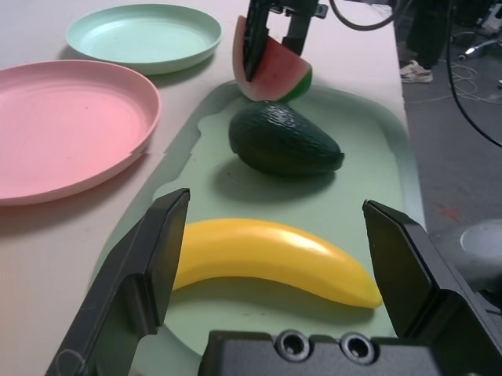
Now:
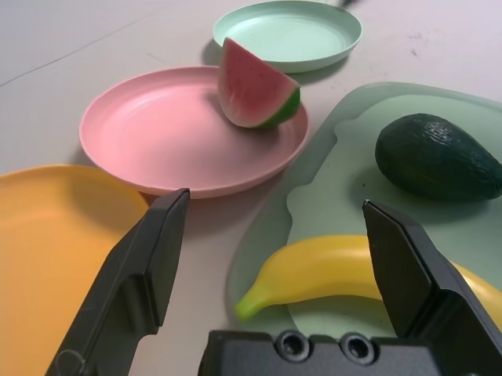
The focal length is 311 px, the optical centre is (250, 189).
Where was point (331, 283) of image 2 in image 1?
[191, 268]
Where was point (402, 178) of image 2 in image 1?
[257, 161]
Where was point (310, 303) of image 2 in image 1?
[178, 294]
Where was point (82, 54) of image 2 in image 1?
out of view
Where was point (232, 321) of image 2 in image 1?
hidden
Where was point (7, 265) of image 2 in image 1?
out of view
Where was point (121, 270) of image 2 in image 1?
on the gripper
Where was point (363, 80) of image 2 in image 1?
[227, 77]
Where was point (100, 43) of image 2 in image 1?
out of view
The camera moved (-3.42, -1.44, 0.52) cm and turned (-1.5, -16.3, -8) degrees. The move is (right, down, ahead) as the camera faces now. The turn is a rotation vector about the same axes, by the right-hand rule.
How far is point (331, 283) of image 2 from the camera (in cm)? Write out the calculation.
Same point in image 1: (191, 268)
Lens distortion: small
With the camera's turn undone = (191, 268) rotated by (1.5, 16.3, 8) degrees = (270, 255)
Shift in x = 270 − 331 = -61 px
Pixels from centre = 270 − 250 = 20 px
Depth = (focal length × move right − pixels from centre × move ahead) ÷ shift = (311 × (-3.42) − 20 × 0.52) ÷ (-61) = (-1063.62 − 10.4) ÷ (-61) = -1074.02 ÷ (-61) = 17.6 cm
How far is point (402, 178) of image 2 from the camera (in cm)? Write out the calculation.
Same point in image 1: (257, 161)
Lens distortion: small
With the camera's turn undone = (257, 161) rotated by (1.5, 16.3, 8) degrees = (353, 159)
Shift in x = 353 − 402 = -49 px
Pixels from centre = 353 − 250 = 103 px
Depth = (focal length × move right − pixels from centre × move ahead) ÷ shift = (311 × (-3.42) − 103 × 0.52) ÷ (-49) = (-1063.62 − 53.56) ÷ (-49) = -1117.18 ÷ (-49) = 22.8 cm
